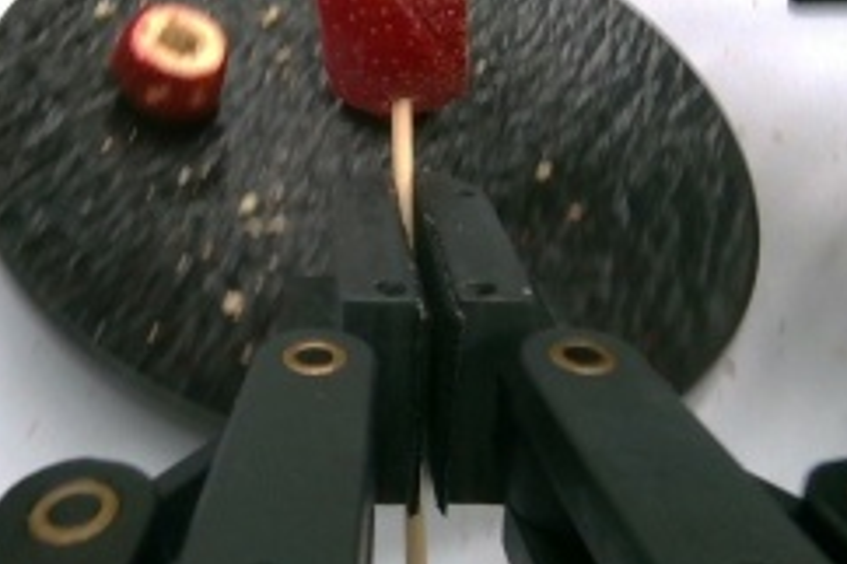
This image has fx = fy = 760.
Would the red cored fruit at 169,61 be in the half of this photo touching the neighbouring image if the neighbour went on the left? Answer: yes
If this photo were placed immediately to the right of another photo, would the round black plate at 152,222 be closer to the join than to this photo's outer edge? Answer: yes
